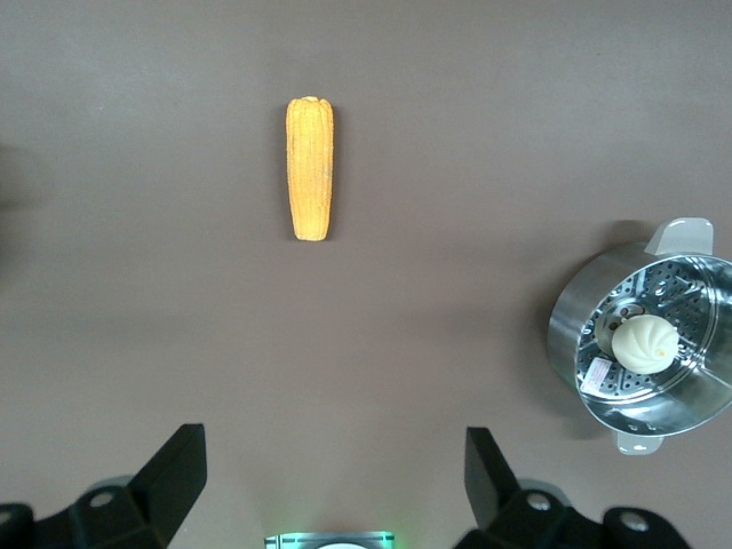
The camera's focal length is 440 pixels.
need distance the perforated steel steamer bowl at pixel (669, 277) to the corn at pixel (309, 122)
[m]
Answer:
They're about 0.494 m apart.
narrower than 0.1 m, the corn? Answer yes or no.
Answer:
yes
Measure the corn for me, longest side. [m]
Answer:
I'd say 0.152 m.
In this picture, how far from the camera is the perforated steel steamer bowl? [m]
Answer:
About 0.571 m.
